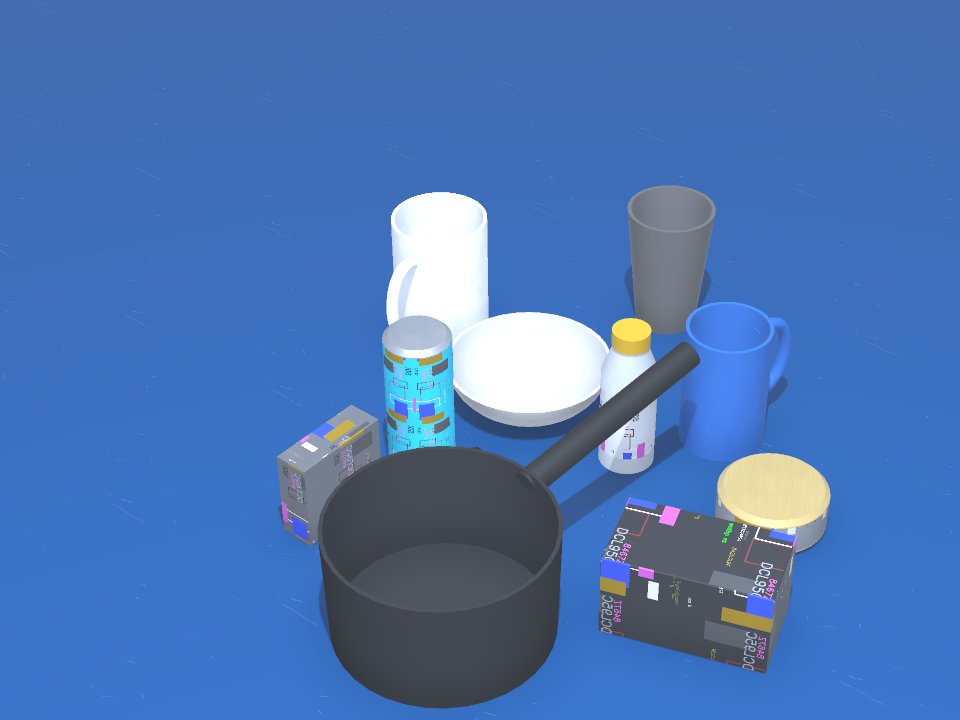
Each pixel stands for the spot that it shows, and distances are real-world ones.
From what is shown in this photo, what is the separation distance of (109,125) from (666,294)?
66.8 cm

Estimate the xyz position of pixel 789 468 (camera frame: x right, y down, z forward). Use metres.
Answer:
(0.237, 0.083, 1.393)

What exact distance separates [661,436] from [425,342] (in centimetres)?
23.5

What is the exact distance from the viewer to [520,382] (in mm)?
1533

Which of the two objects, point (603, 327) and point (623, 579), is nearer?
point (623, 579)

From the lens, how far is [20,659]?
1.293m

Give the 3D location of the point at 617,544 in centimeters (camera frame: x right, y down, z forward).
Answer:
(9.6, 12.9, 127.5)

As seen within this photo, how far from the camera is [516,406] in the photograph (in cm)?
150.8

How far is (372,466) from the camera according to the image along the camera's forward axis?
131.2 centimetres

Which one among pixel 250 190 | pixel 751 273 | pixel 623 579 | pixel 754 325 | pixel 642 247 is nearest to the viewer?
pixel 623 579

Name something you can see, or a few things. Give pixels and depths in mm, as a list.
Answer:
- box (324, 467): 1355 mm
- can (418, 383): 1368 mm

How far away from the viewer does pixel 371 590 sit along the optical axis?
1.338 metres

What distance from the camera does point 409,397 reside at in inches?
54.21

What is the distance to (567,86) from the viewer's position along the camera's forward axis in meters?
1.950

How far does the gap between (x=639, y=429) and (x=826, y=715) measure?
11.08 inches

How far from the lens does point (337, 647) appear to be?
1280mm

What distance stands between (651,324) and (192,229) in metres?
0.458

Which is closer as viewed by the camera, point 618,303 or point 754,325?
point 754,325
